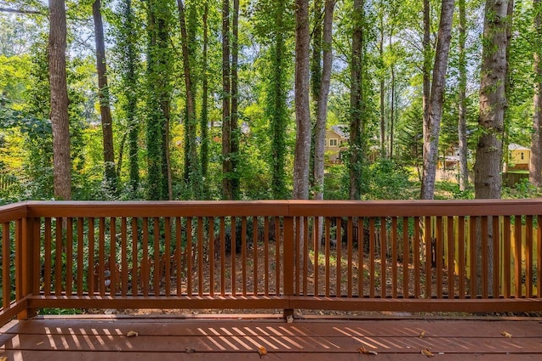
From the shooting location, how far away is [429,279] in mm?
2395

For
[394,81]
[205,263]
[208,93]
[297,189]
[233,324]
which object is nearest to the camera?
[233,324]

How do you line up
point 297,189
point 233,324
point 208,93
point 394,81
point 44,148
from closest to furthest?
1. point 233,324
2. point 297,189
3. point 44,148
4. point 208,93
5. point 394,81

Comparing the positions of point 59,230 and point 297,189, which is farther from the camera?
point 297,189

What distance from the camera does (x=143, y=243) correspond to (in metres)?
2.37

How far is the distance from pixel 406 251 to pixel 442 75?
4.06 m

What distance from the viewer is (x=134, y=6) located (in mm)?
10344

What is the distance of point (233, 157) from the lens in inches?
406

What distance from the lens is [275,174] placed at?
1017 cm

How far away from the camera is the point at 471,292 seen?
240cm

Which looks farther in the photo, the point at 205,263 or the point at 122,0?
the point at 122,0

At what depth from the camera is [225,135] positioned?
10.6 meters

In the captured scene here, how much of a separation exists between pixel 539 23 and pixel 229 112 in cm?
1032

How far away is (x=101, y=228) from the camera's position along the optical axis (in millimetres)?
2387

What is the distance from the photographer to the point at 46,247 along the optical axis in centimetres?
239

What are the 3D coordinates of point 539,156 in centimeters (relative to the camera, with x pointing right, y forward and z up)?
(1052, 1148, 93)

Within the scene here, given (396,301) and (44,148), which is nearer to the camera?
(396,301)

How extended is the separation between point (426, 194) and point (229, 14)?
27.9 feet

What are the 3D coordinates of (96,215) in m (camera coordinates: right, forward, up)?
(-1.41, 2.36, -0.28)

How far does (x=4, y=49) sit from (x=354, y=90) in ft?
81.8

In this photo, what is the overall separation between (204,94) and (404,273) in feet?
33.6

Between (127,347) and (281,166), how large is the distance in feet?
27.6

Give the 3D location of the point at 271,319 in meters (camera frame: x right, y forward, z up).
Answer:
(0.01, 2.40, -1.14)
